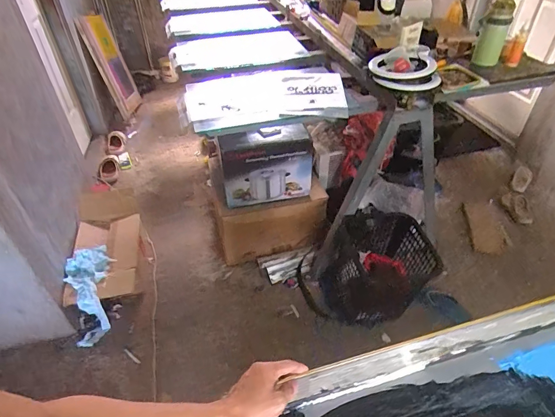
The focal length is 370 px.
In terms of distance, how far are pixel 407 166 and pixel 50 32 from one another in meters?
2.322

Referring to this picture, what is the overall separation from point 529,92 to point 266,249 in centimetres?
188.0

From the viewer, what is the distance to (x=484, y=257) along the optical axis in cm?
197.1

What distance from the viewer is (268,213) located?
5.946 feet

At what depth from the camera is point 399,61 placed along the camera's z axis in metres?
1.349

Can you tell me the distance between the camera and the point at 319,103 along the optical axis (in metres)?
1.381

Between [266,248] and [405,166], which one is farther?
[405,166]

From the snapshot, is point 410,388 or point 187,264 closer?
point 410,388

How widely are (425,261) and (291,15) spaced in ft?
5.162

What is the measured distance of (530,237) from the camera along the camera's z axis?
1.980m

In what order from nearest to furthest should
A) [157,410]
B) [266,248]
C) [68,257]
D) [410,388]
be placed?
[157,410] → [410,388] → [68,257] → [266,248]

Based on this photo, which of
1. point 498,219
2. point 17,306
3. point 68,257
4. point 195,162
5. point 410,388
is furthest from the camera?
point 195,162

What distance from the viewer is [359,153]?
187.1 cm

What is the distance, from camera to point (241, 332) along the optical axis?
5.486 ft

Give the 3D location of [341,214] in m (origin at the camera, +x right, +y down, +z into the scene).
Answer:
(0.275, 0.027, 1.593)

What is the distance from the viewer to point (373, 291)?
164.1cm

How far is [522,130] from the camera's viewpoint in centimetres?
241.8

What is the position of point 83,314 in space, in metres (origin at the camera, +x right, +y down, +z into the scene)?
(-0.805, 0.440, 1.532)

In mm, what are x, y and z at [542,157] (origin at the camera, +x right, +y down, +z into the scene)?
(1720, -329, 2396)

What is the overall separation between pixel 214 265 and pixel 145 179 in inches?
37.02

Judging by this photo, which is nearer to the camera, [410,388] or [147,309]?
[410,388]

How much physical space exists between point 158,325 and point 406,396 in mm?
1328

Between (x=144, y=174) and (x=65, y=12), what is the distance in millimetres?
1117
